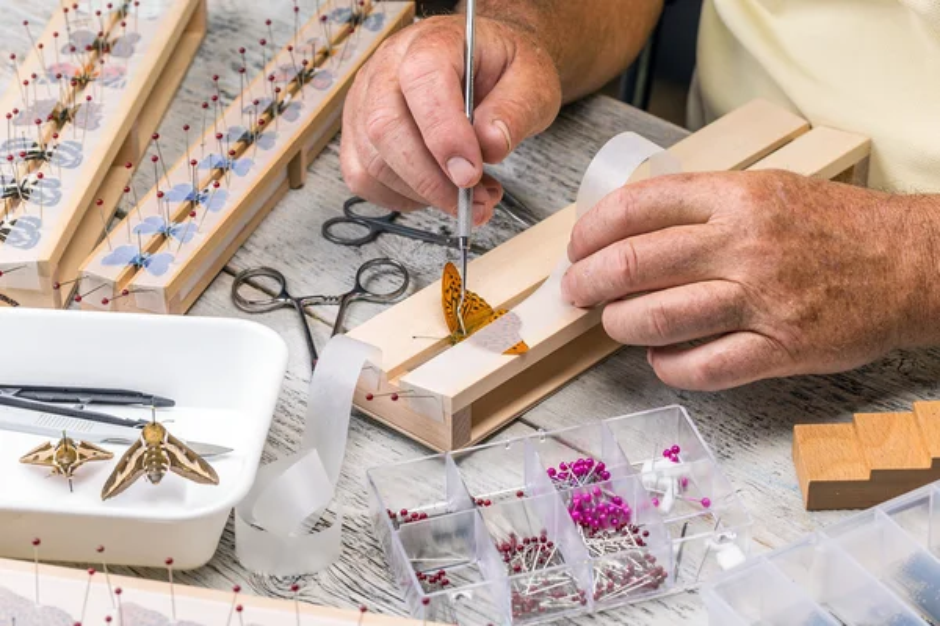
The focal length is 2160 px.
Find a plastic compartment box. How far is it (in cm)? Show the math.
Location: (556, 520)
Opposite edges: (381, 542), (738, 498)
Size in the image = sqrt((738 - 381)^2 + (542 - 498)^2) = 360 px
Physical size: about 16.1 cm
Distance from the camera = focal length * physical size / size in the image = 2160 * 16.1 / 360 = 96.6 cm
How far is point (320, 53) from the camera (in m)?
1.241
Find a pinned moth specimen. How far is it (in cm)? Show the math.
Location: (157, 462)
Opposite edges: (115, 467), (201, 457)
Size in the image = sqrt((201 - 115)^2 + (467 - 457)^2) = 87 px
Physical size: about 3.7 cm
Distance from the camera = focal length * physical size / size in the image = 2160 * 3.7 / 87 = 91.9 cm
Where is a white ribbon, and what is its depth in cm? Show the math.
Location: (304, 476)
Opposite edges: (267, 573), (354, 341)
Size in the image = sqrt((354 - 267)^2 + (573 - 341)^2) = 248 px
Physical size: about 11.0 cm
Distance from the camera = focal length * physical size / size in the image = 2160 * 11.0 / 248 = 95.8 cm
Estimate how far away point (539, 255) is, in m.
1.095
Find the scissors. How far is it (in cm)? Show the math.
Location: (320, 299)
Opposite edges: (234, 301), (406, 287)
Size in the image = sqrt((406 - 234)^2 + (301 - 287)^2) = 173 px
Physical size: about 8.8 cm
Distance from the camera = focal length * physical size / size in the image = 2160 * 8.8 / 173 = 109.9 cm
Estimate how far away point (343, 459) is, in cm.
100.8
